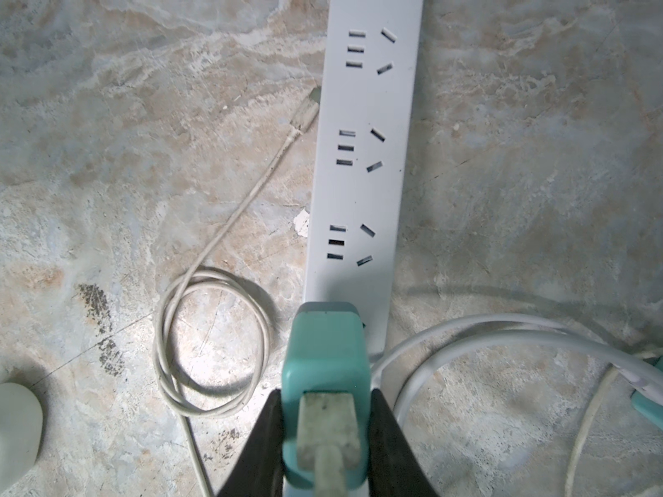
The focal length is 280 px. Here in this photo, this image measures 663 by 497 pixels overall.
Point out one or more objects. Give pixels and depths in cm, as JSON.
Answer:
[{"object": "long white power strip", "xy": [364, 129], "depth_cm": 13.1}, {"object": "teal square charger plug", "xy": [324, 344], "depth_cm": 8.2}]

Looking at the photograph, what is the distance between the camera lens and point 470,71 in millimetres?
160

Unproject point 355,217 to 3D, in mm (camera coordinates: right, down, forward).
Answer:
(11, -14, 133)

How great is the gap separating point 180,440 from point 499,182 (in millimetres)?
241

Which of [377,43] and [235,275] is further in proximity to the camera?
[235,275]

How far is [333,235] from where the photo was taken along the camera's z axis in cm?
13.4

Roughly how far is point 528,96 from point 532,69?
1.4 cm

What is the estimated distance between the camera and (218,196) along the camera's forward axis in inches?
6.44

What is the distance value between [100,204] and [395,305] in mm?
186

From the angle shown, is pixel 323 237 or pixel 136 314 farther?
pixel 136 314

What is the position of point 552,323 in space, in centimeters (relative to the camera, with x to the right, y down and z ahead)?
(12.7, 4.0, 16.6)

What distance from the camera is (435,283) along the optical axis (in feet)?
0.548

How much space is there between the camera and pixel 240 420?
0.172 meters

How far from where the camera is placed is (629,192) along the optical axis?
0.541ft

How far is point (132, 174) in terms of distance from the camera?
16.2 cm

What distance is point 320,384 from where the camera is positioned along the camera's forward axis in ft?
0.243

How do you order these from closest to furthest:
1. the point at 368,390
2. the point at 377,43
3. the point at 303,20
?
1. the point at 368,390
2. the point at 377,43
3. the point at 303,20

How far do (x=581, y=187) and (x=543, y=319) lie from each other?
0.074 m
